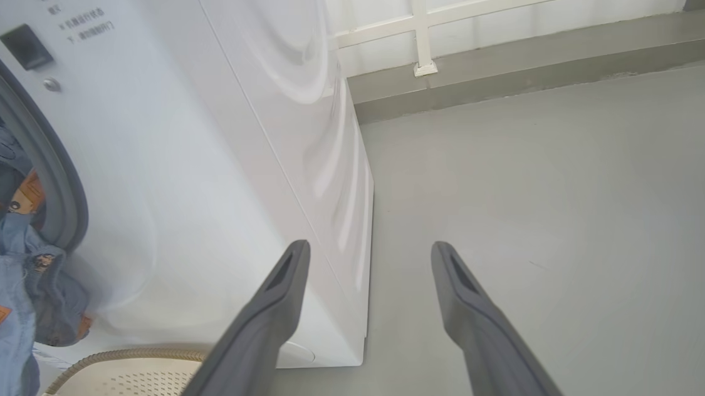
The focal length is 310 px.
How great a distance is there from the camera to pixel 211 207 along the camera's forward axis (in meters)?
0.23

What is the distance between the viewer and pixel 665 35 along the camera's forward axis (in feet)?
2.77

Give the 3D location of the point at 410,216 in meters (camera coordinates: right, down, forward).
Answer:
(0.127, 0.042, 0.667)

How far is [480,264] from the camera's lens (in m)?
0.53

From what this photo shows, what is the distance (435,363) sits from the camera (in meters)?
0.42

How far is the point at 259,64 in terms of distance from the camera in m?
0.26

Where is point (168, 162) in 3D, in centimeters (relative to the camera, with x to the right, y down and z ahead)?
(-12.2, -2.3, 20.8)

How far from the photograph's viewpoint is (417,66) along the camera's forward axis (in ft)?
3.49

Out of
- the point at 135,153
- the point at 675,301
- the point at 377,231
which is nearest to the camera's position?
the point at 135,153

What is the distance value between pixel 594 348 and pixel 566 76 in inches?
31.93

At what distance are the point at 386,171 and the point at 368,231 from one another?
252 millimetres

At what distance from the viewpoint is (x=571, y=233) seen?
0.53 m

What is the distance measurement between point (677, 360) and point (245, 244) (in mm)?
536

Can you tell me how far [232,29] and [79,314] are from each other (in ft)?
1.14

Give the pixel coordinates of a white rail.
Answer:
(420, 31)

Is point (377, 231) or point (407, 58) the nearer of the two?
point (377, 231)

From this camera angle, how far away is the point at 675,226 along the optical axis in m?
0.48

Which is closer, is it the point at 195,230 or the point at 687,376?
the point at 195,230
